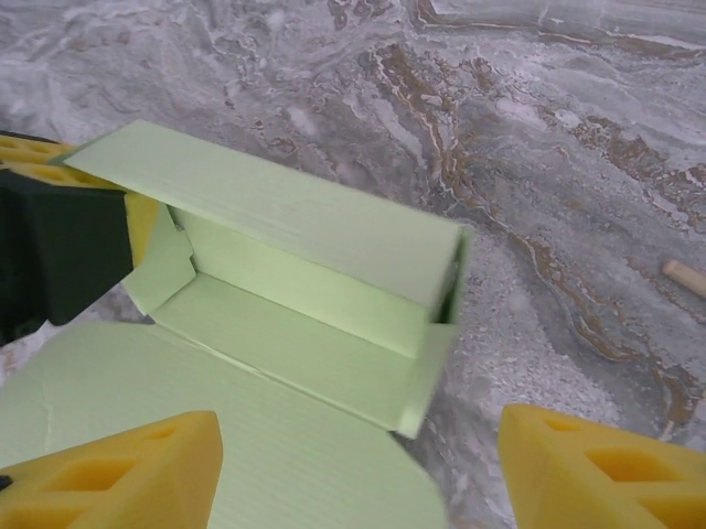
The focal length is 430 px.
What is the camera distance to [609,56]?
30.4 centimetres

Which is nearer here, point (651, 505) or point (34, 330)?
point (651, 505)

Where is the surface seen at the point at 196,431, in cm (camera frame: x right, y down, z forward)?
(-3.0, 3.2, 8.2)

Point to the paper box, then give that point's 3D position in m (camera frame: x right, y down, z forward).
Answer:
(298,215), at (-0.019, -0.017, 0.149)

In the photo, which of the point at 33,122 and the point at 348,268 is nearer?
the point at 348,268

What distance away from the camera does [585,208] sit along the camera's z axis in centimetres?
27.0

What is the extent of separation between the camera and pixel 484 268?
266 mm

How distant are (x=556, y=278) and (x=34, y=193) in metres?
0.26

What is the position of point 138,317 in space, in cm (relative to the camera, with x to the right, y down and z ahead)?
(-14.5, 3.6, 28.9)

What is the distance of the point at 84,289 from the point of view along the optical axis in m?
0.17

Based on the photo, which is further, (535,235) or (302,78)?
(302,78)

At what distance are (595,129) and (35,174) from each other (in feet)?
1.02

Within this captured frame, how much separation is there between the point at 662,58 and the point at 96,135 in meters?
0.43

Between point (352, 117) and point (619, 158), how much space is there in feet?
0.60

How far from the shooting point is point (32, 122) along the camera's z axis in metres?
0.36

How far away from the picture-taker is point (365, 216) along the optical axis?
0.488 ft

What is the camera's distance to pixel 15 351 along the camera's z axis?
294mm

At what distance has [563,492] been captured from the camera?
0.07 meters

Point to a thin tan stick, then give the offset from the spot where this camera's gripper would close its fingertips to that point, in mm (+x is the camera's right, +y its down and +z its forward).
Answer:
(684, 276), offset (183, -29, 145)
